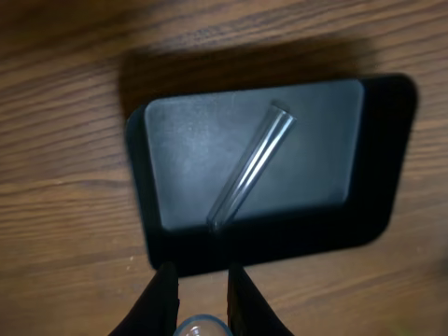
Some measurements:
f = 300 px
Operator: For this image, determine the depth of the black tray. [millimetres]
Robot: approximately 257 millimeters
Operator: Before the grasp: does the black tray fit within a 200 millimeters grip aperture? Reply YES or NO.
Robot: YES
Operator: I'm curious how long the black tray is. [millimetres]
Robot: approximately 181 millimeters
